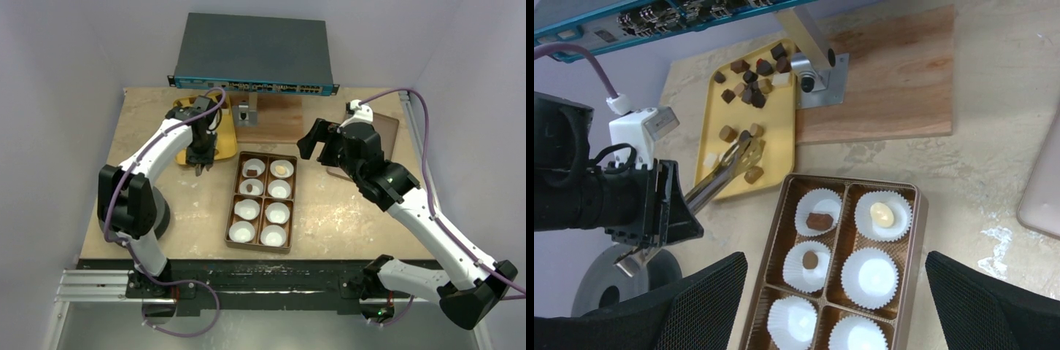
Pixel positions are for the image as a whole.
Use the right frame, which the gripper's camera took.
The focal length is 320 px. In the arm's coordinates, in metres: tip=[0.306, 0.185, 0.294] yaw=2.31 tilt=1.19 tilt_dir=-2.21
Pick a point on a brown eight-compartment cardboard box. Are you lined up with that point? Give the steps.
Brown eight-compartment cardboard box: pixel (847, 181)
Going straight down, the gripper lands at: (940, 291)
Gap right in the image ≈ -0.096 m
Gap up in the image ≈ 0.142 m
Image right, in the arm's axes = (cos(yaw), sin(yaw)) = (cos(2.31), sin(2.31)) = (-0.674, 0.739)
Image up, in the arm's axes = (-sin(yaw), cos(yaw)) = (-0.739, -0.674)
Move = gap right · image right + gap up · image up = -0.096 · (-0.674, 0.739) + 0.142 · (-0.739, -0.674) = (-0.040, -0.167) m
Goal = tip + move = (0.306, 0.185) + (-0.040, -0.167) = (0.266, 0.018) m
Length of the move = √((-0.040)² + (-0.167)²) = 0.172 m
Lined up (within 0.02 m)? 0.172 ≥ 0.02, so no
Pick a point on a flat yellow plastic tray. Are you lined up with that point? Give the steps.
Flat yellow plastic tray: pixel (779, 147)
Going straight down, the gripper lands at: (940, 291)
Gap right in the image ≈ -0.235 m
Gap up in the image ≈ 0.244 m
Image right, in the arm's axes = (cos(yaw), sin(yaw)) = (cos(2.31), sin(2.31)) = (-0.674, 0.739)
Image up, in the arm's axes = (-sin(yaw), cos(yaw)) = (-0.739, -0.674)
Move = gap right · image right + gap up · image up = -0.235 · (-0.674, 0.739) + 0.244 · (-0.739, -0.674) = (-0.022, -0.338) m
Goal = tip + move = (0.306, 0.185) + (-0.022, -0.338) = (0.284, -0.153) m
Length of the move = √((-0.022)² + (-0.338)²) = 0.339 m
Lined up (within 0.02 m)? 0.339 ≥ 0.02, so no
